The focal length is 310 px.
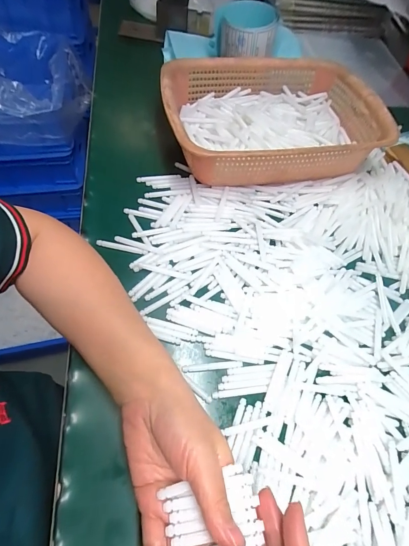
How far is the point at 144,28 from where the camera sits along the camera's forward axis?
586 millimetres

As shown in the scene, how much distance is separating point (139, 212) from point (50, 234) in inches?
4.64

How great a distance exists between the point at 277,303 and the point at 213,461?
17.4 cm

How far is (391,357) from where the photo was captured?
322 mm

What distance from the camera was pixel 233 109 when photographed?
0.448 meters

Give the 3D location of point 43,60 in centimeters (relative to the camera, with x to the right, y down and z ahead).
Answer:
(-40.7, -53.5, 77.4)

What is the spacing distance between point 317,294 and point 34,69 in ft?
2.961

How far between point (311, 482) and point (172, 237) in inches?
10.77

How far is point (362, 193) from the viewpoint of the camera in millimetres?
410

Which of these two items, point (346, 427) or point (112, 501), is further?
point (346, 427)

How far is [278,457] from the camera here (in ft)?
0.881

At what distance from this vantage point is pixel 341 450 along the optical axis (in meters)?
0.276

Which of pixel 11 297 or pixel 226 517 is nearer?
pixel 226 517

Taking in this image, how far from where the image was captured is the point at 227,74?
454 mm

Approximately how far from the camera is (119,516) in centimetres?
24.7

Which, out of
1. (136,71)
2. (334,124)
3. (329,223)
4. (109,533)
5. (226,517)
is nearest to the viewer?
(226,517)

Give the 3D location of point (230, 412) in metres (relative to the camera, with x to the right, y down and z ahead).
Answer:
(0.024, 0.129, 0.290)

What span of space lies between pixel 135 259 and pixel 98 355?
0.426 ft

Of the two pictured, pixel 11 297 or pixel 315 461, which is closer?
pixel 315 461

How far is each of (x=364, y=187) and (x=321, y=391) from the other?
11.00 inches

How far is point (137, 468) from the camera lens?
22.5 cm

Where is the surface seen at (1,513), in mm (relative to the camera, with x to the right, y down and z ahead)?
(-132, 157, 208)

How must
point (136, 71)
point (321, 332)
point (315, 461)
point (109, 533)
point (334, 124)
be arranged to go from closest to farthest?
1. point (109, 533)
2. point (315, 461)
3. point (321, 332)
4. point (334, 124)
5. point (136, 71)
